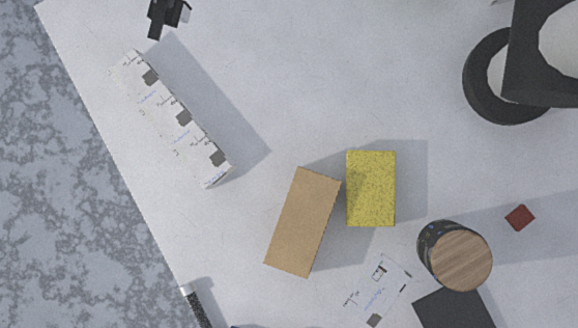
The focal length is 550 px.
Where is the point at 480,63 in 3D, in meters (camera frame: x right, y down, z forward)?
(0.238, -0.125, 0.670)

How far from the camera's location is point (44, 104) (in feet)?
5.336

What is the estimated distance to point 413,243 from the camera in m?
0.709

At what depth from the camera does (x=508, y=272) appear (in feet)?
2.275

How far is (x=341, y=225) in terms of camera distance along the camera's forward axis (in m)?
0.720

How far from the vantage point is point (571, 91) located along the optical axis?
0.487 m

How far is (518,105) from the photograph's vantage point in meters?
0.663

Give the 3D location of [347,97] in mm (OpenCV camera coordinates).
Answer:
(77, -88, 723)

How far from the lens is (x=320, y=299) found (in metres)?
0.721

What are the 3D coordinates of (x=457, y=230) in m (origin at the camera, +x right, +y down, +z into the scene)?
(0.181, 0.072, 0.578)

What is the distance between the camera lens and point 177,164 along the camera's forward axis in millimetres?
748

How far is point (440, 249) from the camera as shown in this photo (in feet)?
1.881
